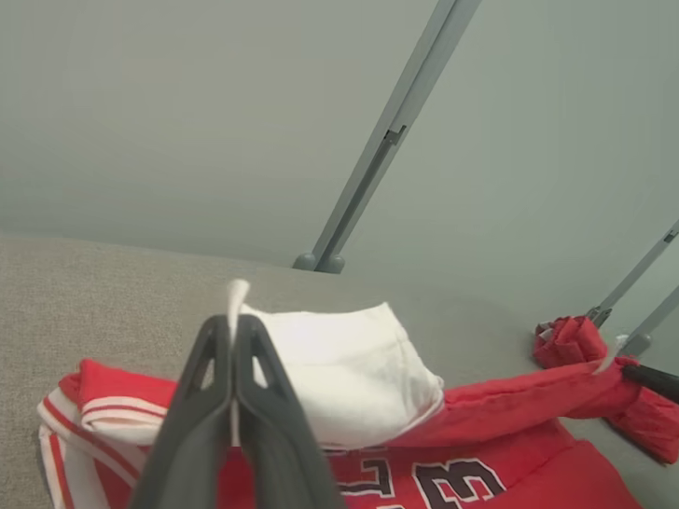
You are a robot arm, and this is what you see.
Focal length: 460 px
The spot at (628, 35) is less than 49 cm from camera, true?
No.
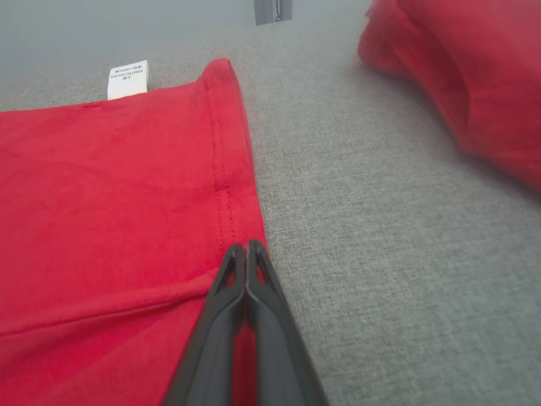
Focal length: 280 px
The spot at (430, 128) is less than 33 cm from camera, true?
Yes.
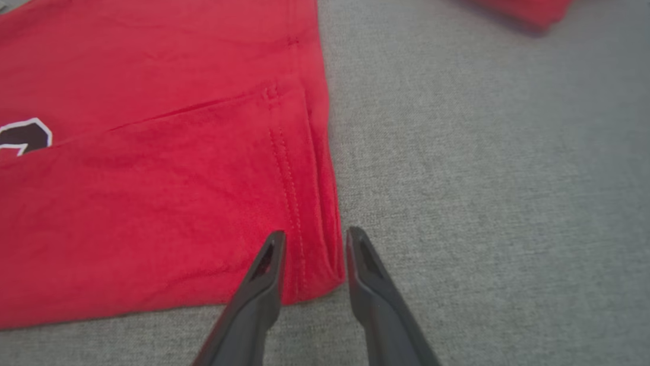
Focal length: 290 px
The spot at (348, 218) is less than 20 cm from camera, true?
Yes.
